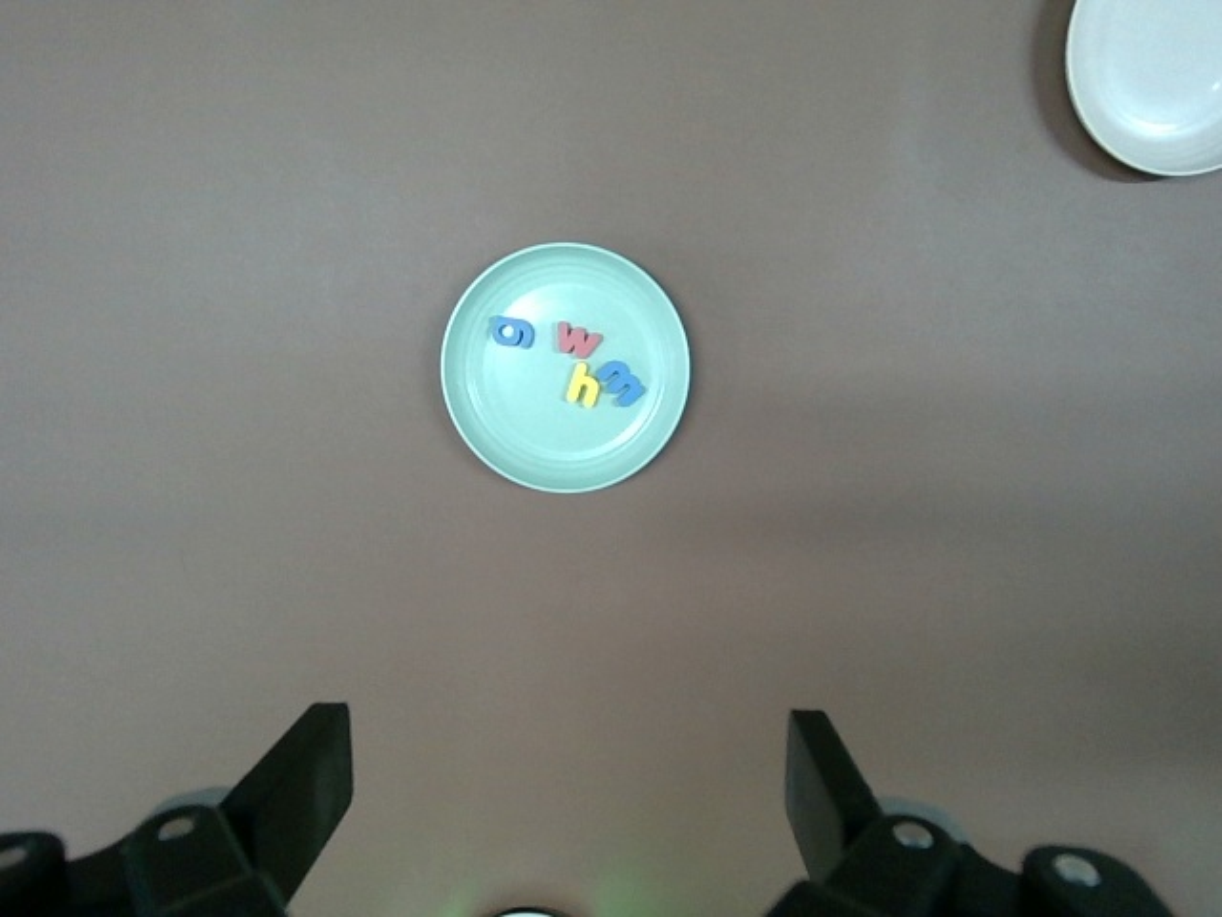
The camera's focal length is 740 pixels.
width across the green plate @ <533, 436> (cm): 20
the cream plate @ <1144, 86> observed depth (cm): 59
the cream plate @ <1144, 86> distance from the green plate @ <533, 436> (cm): 56
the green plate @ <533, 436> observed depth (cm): 62
